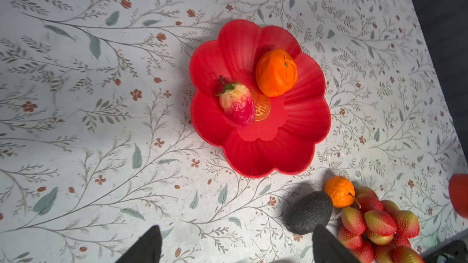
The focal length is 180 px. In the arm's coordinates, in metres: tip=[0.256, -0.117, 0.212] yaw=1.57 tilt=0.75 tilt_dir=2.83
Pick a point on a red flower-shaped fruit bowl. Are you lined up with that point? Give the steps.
Red flower-shaped fruit bowl: pixel (269, 154)
Spot straight below the gripper: (197, 199)
Error right in the picture ~ 0.114 m
Error up in the picture ~ 0.066 m
Picture right, in the arm's axes = (cos(yaw), sin(yaw)) = (cos(1.57), sin(1.57)) = (0.001, 1.000)
Picture up, in the arm's axes = (-sin(yaw), cos(yaw)) = (-1.000, 0.001)
Move = error right * picture right + error up * picture up = 0.114 * (0.001, 1.000) + 0.066 * (-1.000, 0.001) = (-0.066, 0.114) m
Goal = tip + move = (0.256, -0.117) + (-0.066, 0.114) = (0.190, -0.003) m
Length of the move = sqrt((-0.066)**2 + 0.114**2) = 0.132 m
Lined up (within 0.02 m)? 0.132 >= 0.02, so no
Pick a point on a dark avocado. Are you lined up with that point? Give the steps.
Dark avocado: pixel (308, 211)
Spot straight below the gripper: (197, 199)
Error right in the picture ~ 0.170 m
Error up in the picture ~ -0.020 m
Picture right, in the arm's axes = (cos(yaw), sin(yaw)) = (cos(1.57), sin(1.57)) = (0.001, 1.000)
Picture up, in the arm's axes = (-sin(yaw), cos(yaw)) = (-1.000, 0.001)
Move = error right * picture right + error up * picture up = 0.170 * (0.001, 1.000) + (-0.020) * (-1.000, 0.001) = (0.020, 0.170) m
Goal = tip + move = (0.256, -0.117) + (0.020, 0.170) = (0.276, 0.053) m
Length of the move = sqrt(0.020**2 + 0.170**2) = 0.171 m
Lined up (within 0.02 m)? 0.171 >= 0.02, so no
